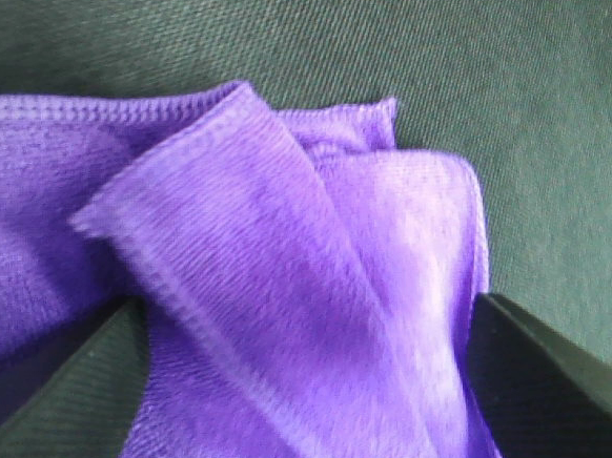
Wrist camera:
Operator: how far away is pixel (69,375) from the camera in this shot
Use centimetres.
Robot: approximately 8.6 cm
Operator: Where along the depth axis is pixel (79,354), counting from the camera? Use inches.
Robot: approximately 3.6 in
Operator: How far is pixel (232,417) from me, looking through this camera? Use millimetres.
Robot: approximately 124 mm
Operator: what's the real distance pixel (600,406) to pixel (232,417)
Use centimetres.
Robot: approximately 7.8 cm
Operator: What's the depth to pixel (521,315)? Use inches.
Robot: approximately 4.2 in
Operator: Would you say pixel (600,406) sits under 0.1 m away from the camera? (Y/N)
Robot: Y
